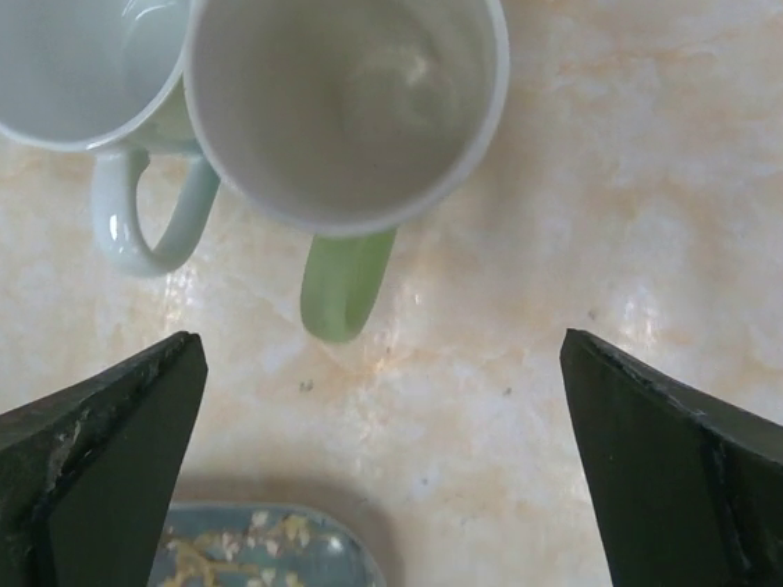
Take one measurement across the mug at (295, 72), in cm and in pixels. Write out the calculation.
Physical size ~ 7.8 cm
Edge pixels: (199, 4), (456, 186)
Size in pixels = sqrt((456 - 199)**2 + (186 - 4)**2) = 315 px
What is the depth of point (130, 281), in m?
0.271
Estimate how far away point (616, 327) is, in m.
0.243
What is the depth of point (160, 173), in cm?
26.3
